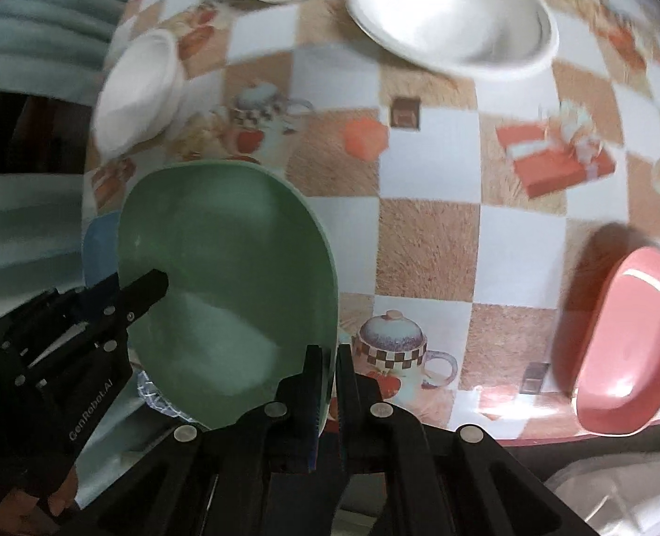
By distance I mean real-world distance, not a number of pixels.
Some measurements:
Kindly provide the distance between the spot at pixel column 451, row 107 and the spot at pixel column 547, row 201. 2.8 inches.
whats closer to the camera the spot at pixel column 547, row 201 or the spot at pixel column 451, row 443 The spot at pixel column 451, row 443.
what is distance of the spot at pixel column 348, row 54 to the camera 5.5 inches.
How far does the spot at pixel column 451, row 107 lie from the point of view of this shot? 5.0 inches.
Find out if the spot at pixel column 212, row 327 is farther than 10 inches from the camera
Reply YES or NO. NO.
